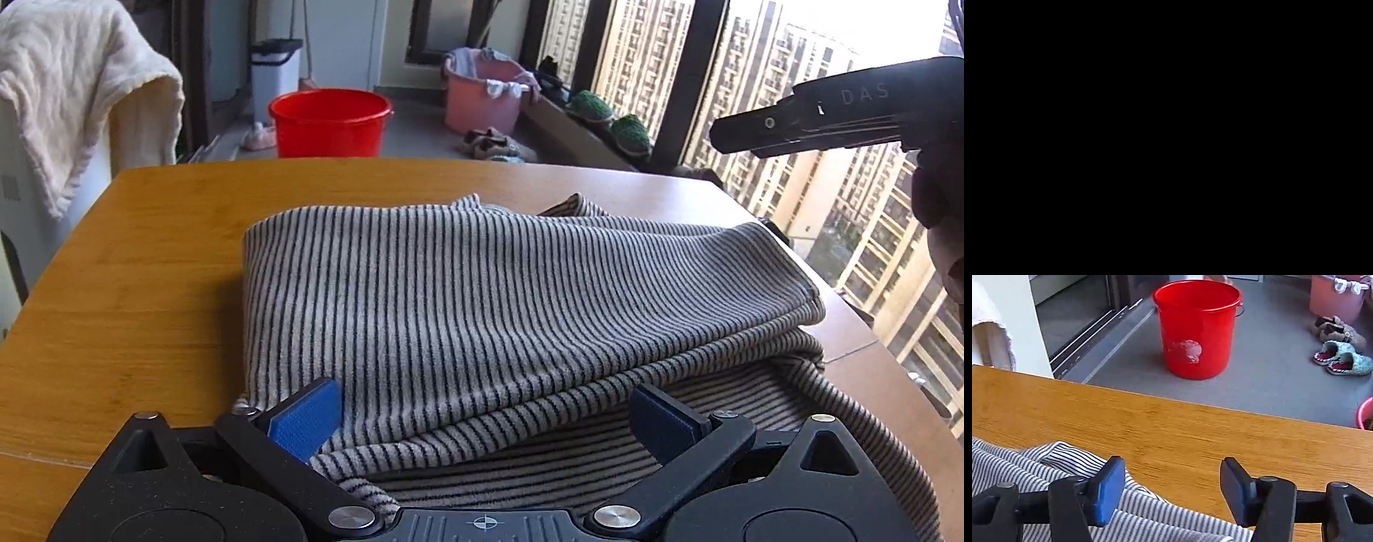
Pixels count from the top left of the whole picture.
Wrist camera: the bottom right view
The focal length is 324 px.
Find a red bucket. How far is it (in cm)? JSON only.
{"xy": [1196, 329], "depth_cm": 113.8}
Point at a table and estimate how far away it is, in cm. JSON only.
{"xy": [1168, 428], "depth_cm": 33.4}
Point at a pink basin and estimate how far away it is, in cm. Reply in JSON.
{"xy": [1332, 302], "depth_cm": 161.6}
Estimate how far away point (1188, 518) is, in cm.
21.3
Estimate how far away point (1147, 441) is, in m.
0.320
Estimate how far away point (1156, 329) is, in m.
1.653
